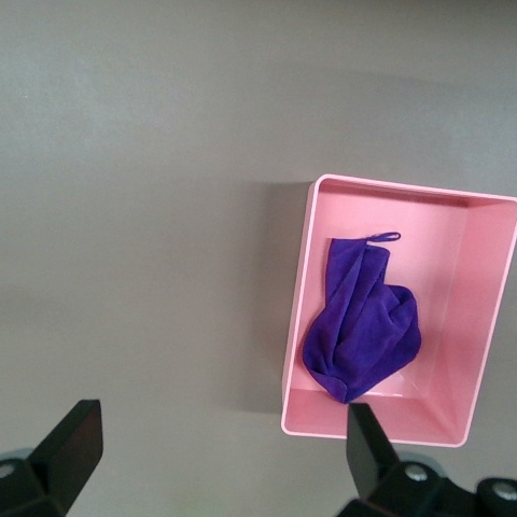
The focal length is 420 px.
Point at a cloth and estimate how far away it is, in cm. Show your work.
Position in the image: (363, 338)
Endpoints: (349, 239), (366, 390)
Size in pixels = √((366 − 349)² + (390 − 239)²) = 152 px
Real size ≈ 21.6 cm
Depth = focal length × real size / size in pixels = 420 × 21.6 / 152 = 59.7 cm
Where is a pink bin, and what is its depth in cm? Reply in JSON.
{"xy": [451, 257], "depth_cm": 57.5}
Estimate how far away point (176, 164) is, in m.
0.538
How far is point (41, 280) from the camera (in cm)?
56.5
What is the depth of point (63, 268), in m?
0.562
